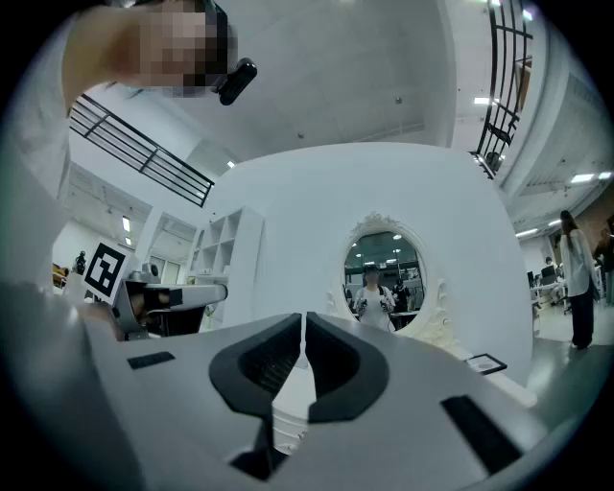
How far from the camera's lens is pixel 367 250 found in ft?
2.752

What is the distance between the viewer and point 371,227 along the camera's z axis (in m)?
0.823

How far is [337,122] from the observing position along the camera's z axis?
3.578 metres

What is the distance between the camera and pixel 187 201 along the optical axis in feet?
8.364

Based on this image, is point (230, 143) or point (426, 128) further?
point (230, 143)

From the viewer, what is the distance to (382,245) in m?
0.805

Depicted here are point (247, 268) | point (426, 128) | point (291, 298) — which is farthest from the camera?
point (426, 128)

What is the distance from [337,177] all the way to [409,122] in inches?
178.53

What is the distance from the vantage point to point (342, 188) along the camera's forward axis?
106.5 cm

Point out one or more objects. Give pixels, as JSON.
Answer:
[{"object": "mirror", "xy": [384, 277]}]

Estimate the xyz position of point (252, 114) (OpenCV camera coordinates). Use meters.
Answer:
(-1.740, -3.961, 3.413)

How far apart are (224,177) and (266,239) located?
257.7cm

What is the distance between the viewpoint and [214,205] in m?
2.464

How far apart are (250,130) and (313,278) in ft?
17.335

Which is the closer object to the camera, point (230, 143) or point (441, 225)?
point (441, 225)

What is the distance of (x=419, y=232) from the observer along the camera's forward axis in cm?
68.6

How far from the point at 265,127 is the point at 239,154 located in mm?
1560

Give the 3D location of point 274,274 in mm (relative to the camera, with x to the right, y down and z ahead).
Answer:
(-272, 242, 1108)
